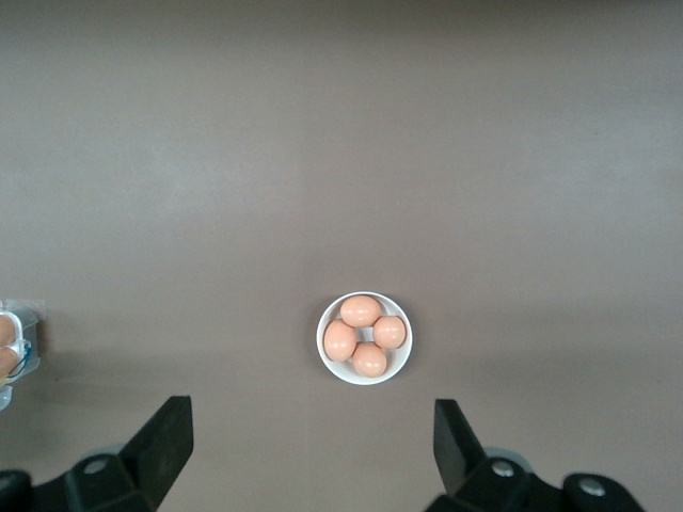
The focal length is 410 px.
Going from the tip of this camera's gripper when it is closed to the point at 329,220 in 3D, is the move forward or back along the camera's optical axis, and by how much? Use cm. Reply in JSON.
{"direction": "forward", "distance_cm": 39.0}

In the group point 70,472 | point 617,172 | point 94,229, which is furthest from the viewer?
point 94,229

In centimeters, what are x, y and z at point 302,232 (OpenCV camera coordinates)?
(-5.6, -3.5, 55.7)

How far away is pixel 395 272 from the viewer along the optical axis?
554 mm

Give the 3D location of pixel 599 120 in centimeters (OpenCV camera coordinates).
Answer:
(32.6, -17.6, 52.3)

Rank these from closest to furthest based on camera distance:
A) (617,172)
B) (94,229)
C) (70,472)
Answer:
(70,472) < (617,172) < (94,229)

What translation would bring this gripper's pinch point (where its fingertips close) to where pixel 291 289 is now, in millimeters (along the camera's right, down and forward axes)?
(-60, -16, 401)

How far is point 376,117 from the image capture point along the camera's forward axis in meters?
0.54

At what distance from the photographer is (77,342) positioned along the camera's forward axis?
59.0 centimetres

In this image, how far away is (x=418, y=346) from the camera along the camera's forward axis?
56.1 cm

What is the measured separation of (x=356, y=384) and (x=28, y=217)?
1.701ft

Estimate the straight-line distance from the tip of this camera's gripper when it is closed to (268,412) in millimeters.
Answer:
458

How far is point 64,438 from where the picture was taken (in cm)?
60.2

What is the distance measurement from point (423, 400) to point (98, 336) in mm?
468

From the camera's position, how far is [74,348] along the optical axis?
23.24 inches

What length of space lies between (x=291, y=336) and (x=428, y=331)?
0.19 m

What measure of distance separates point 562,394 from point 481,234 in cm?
24.6

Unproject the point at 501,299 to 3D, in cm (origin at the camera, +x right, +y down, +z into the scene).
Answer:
(20.9, 5.5, 55.0)

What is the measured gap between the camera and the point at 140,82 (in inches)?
21.72

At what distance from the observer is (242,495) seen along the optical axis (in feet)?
1.95

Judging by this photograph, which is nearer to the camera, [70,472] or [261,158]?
[70,472]

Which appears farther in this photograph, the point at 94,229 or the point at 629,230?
the point at 94,229

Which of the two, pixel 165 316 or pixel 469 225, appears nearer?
pixel 469 225

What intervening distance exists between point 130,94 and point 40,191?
0.619ft

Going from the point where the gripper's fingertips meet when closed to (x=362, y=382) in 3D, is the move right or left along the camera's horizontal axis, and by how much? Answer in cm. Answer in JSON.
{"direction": "right", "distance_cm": 3.4}

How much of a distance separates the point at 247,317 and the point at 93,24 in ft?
1.46

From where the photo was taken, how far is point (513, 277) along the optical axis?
21.51 inches
